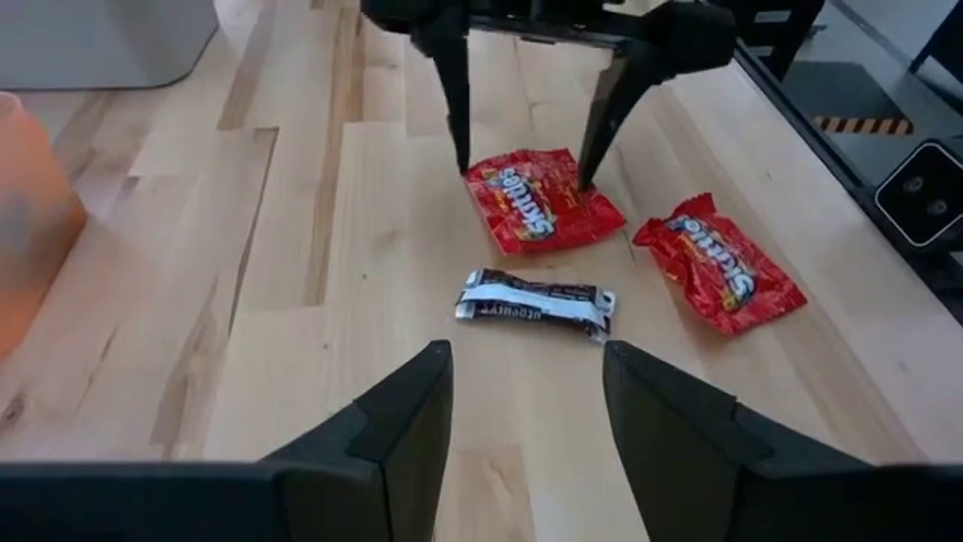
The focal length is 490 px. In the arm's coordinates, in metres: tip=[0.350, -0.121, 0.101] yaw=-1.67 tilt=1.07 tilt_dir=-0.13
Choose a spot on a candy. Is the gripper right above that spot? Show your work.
Candy: at (741, 291)
Where the gripper would land: (500, 502)
Error right in the image ≈ 0.121 m
Error up in the image ≈ 0.095 m
Image right, in the arm's axes = (cos(yaw), sin(yaw)) = (cos(-1.67), sin(-1.67)) = (-0.099, -0.995)
Image up, in the arm's axes = (-sin(yaw), cos(yaw)) = (0.995, -0.099)
Move = error right × image right + error up × image up = 0.121 × (-0.099, -0.995) + 0.095 × (0.995, -0.099) = (0.083, -0.130) m
Target = tip + move = (0.350, -0.121) + (0.083, -0.130) = (0.433, -0.251) m
Length of the move = √(0.083² + (-0.130)²) = 0.154 m
Lined up (within 0.02 m)? 0.154 ≥ 0.02, so no
